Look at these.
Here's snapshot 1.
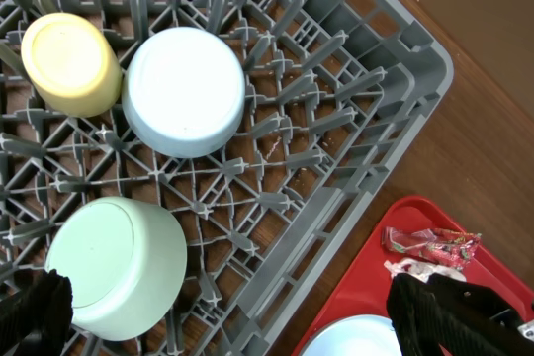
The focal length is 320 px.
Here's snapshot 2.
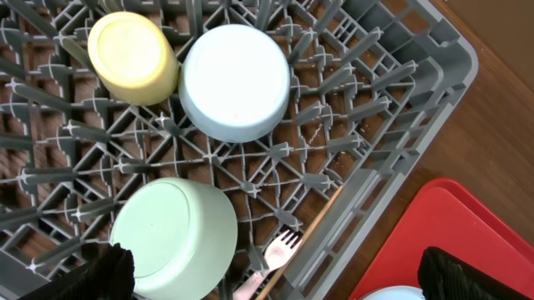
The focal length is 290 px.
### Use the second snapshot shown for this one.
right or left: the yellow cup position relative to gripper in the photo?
left

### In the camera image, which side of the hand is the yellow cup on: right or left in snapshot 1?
left

